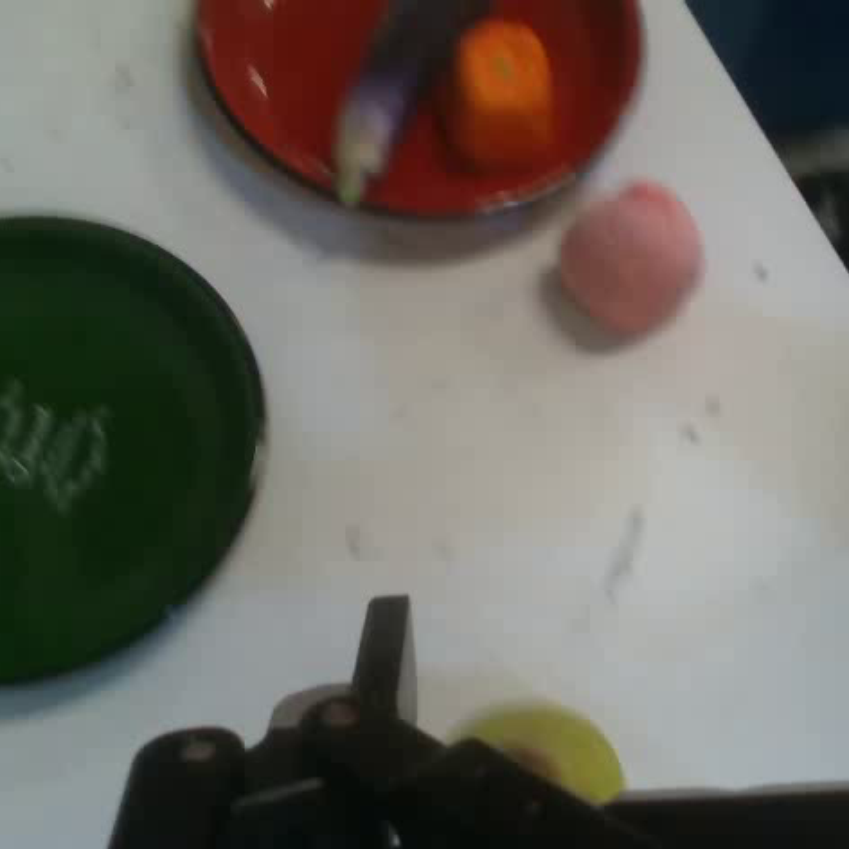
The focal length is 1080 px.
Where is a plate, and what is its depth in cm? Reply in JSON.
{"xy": [51, 448], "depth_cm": 52.0}
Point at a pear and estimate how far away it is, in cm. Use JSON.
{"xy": [551, 749], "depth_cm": 47.6}
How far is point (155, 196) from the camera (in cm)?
57.9
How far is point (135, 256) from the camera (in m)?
0.532
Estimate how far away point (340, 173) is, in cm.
54.6
